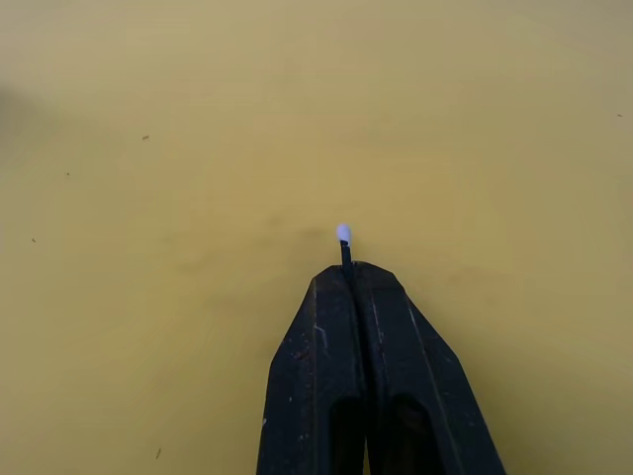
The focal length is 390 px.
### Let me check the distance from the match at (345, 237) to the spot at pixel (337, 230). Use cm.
0.4

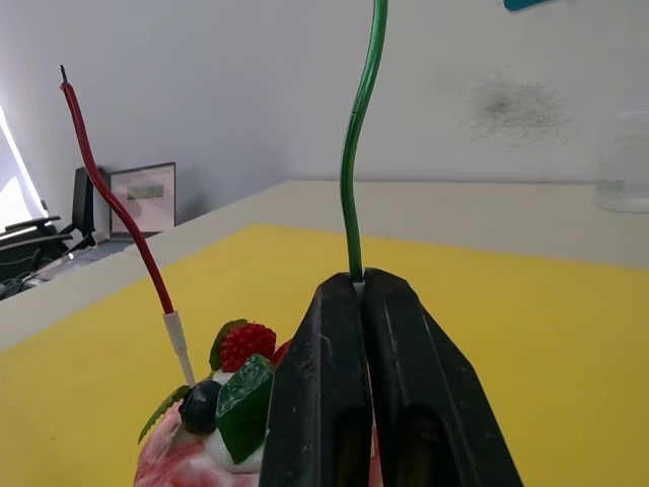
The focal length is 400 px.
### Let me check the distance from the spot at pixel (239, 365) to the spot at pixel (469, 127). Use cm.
58.5

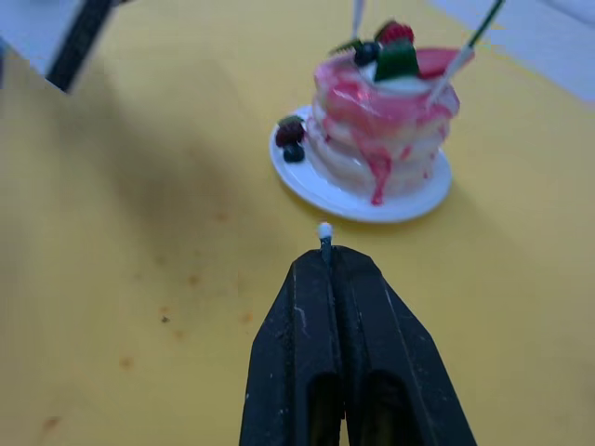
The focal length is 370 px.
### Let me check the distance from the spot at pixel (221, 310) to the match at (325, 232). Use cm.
9.3

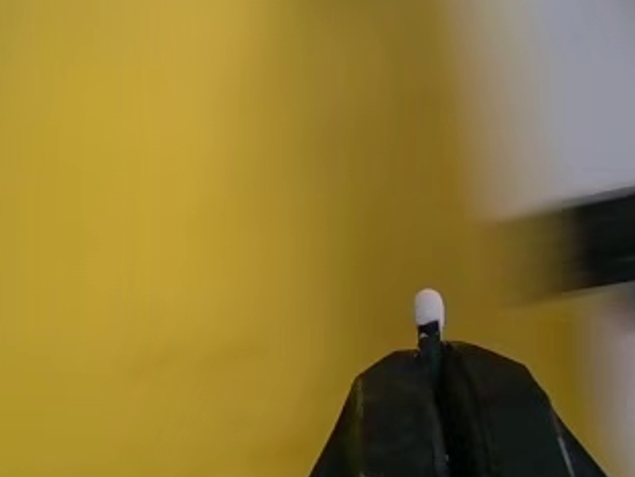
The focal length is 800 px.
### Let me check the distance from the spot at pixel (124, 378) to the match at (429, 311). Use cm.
6.6

